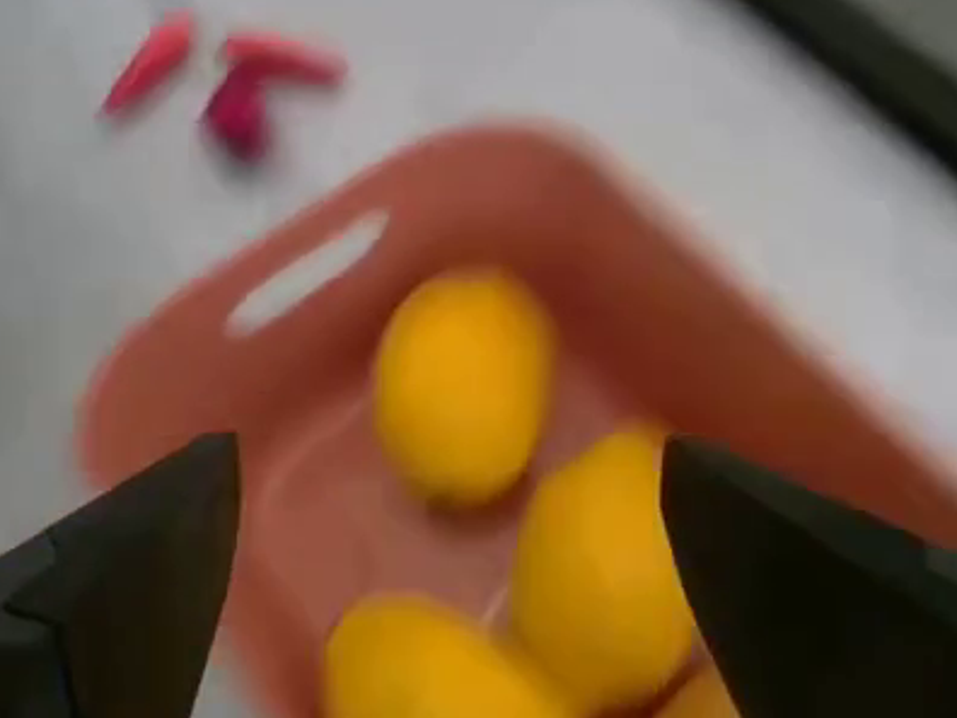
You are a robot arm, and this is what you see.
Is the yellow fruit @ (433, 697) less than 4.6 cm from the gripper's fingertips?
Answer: Nope
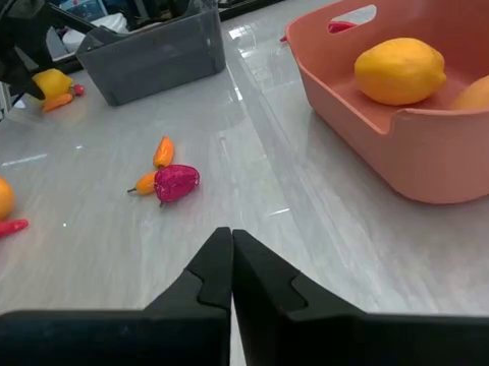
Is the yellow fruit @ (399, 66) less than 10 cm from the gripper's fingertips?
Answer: Nope
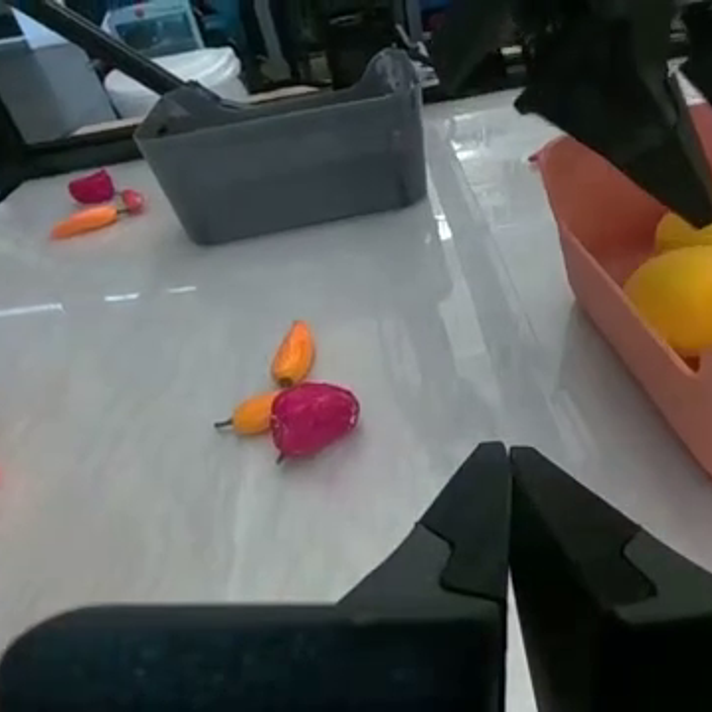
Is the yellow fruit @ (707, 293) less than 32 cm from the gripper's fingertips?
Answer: Yep
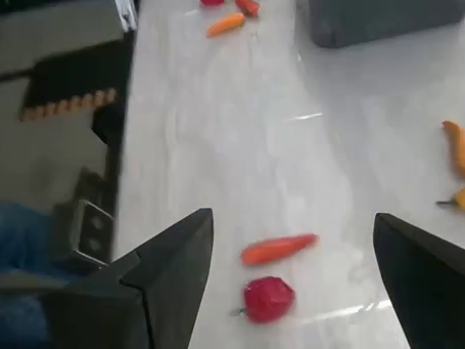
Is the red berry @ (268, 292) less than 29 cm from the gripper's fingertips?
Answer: Yep
